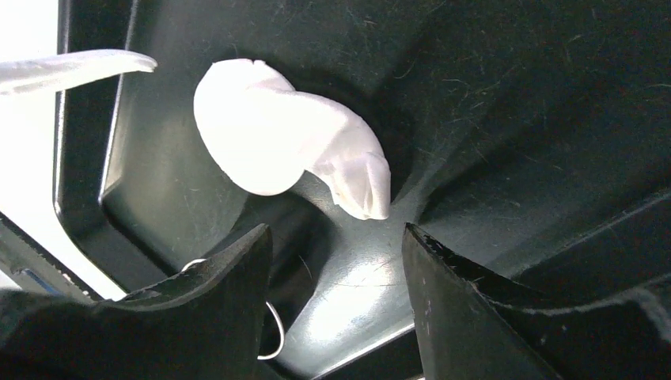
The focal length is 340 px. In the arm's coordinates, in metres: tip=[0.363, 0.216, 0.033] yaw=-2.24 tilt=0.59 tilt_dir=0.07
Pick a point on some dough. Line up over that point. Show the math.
Dough: at (269, 142)
Where the gripper would land: (353, 210)
Gap right in the image ≈ -0.039 m
Gap up in the image ≈ 0.032 m
Image right, in the arm's axes = (cos(yaw), sin(yaw)) = (cos(-2.24), sin(-2.24)) = (-0.620, -0.784)
Image up, in the arm's axes = (-sin(yaw), cos(yaw)) = (0.784, -0.620)
Move = gap right · image right + gap up · image up = -0.039 · (-0.620, -0.784) + 0.032 · (0.784, -0.620) = (0.049, 0.011) m
Goal = tip + move = (0.363, 0.216) + (0.049, 0.011) = (0.412, 0.227) m
Length of the move = √(0.049² + 0.011²) = 0.050 m
Lined up before moving (within 0.02 m)? 0.050 ≥ 0.02, so no
